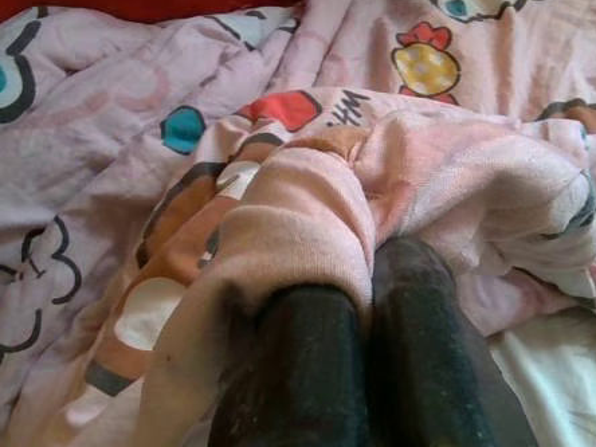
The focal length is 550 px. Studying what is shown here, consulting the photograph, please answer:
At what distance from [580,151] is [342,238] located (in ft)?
1.06

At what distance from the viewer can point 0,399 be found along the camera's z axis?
33.7cm

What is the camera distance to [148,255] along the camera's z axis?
1.095 feet

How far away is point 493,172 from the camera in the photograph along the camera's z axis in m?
0.10

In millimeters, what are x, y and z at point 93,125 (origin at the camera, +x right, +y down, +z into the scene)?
(-144, -68, 387)

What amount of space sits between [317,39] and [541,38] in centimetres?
24.5

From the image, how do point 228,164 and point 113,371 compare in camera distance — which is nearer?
point 113,371

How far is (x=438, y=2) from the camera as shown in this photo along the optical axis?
60.5 cm

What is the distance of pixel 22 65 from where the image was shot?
0.40 metres

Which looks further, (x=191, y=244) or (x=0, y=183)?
(x=0, y=183)

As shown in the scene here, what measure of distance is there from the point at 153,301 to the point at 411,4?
480 millimetres

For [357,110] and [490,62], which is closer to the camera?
[357,110]

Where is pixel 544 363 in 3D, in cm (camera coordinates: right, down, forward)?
(16.4, 9.4, 34.7)

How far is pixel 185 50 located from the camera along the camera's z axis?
45.5 centimetres

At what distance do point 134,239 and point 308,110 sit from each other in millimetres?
147

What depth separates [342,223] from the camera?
80 mm

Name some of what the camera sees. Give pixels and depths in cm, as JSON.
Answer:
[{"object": "blanket", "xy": [305, 188], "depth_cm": 8.5}]

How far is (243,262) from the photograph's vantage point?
74 mm
